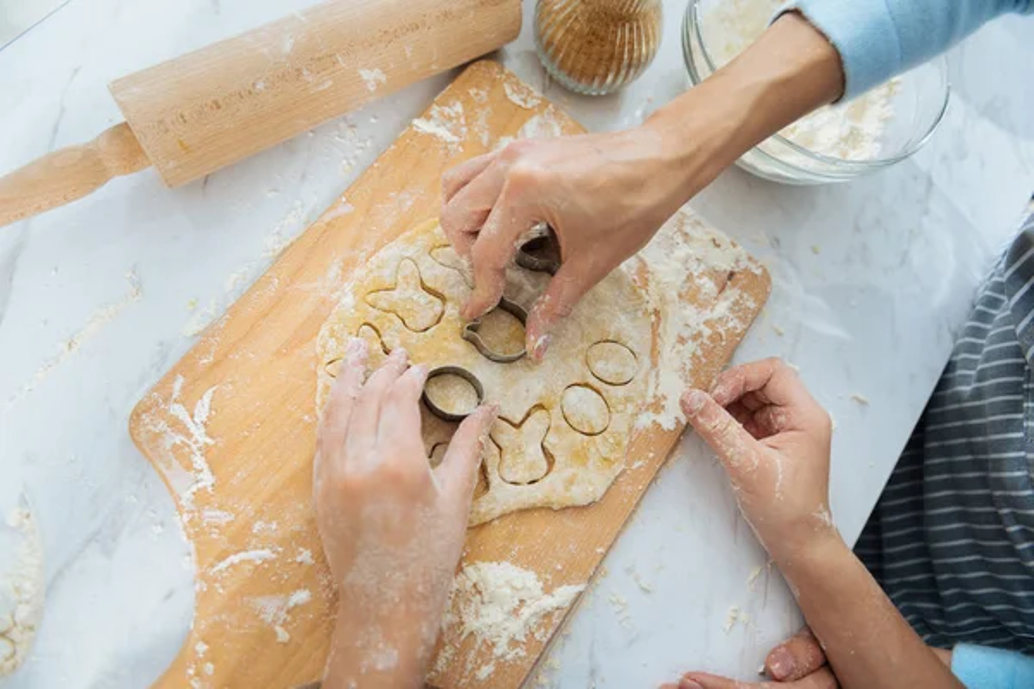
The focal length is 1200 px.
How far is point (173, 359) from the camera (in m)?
0.775
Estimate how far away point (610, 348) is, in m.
0.791
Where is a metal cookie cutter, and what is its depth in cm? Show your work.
Pixel: (485, 348)
Opposite edges: (478, 350), (521, 307)
Apparent size = √((521 − 478)² + (350 − 307)²) = 61 px
Physical size ≈ 3.9 cm
Distance = focal length × physical size / apparent size = 1200 × 3.9 / 61 = 76.7 cm
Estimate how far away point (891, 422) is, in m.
0.828
